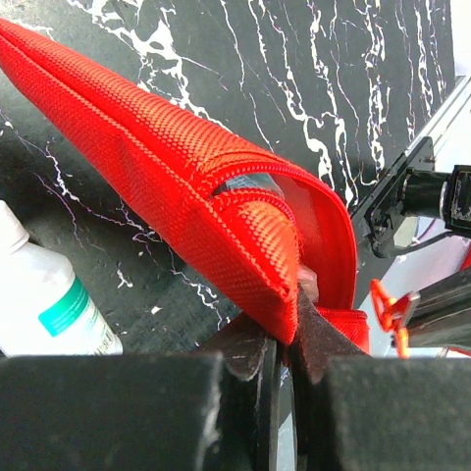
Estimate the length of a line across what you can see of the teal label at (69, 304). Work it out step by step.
Real size ≈ 2.5 cm
Endpoints: (46, 329), (84, 289)
Apparent size = √((84 - 46)² + (329 - 289)²) = 55 px
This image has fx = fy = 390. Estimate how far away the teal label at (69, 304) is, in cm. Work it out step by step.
Depth = focal length · real size / apparent size = 390 · 2.5 / 55 = 17.7 cm
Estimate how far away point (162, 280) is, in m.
0.267
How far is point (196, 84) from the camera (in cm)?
26.0
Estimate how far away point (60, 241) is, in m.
0.212
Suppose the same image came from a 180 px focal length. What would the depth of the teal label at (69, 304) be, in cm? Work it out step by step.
Depth = focal length · real size / apparent size = 180 · 2.5 / 55 = 8.2 cm
